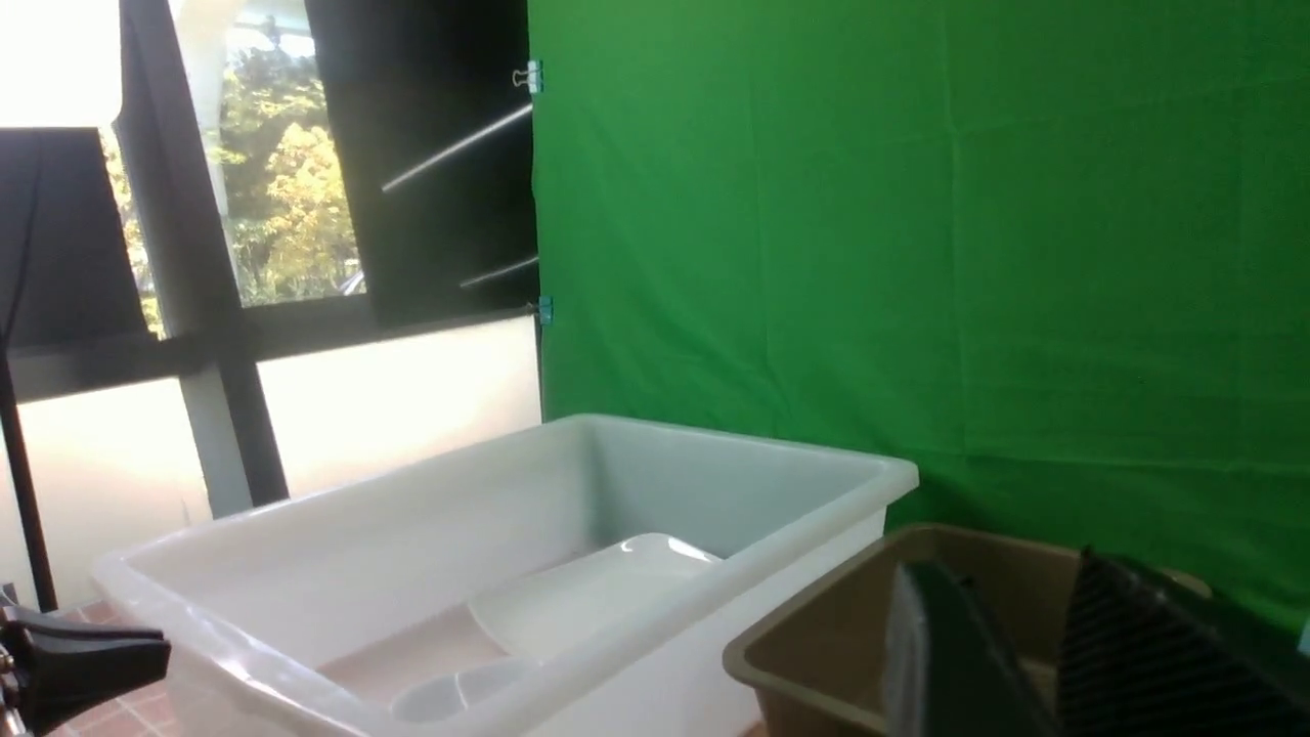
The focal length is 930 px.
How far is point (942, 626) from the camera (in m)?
0.093
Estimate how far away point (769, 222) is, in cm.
82.4
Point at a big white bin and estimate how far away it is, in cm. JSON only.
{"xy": [284, 587], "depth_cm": 71.0}
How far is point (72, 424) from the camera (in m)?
1.053
